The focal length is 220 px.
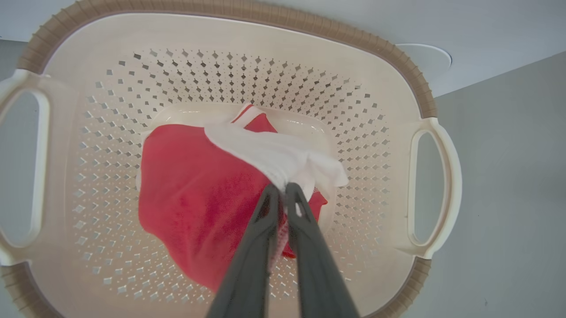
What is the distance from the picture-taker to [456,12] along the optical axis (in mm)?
168

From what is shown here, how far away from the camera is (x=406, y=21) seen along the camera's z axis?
0.607 ft

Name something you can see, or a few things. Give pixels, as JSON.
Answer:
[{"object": "basket", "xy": [265, 13]}]
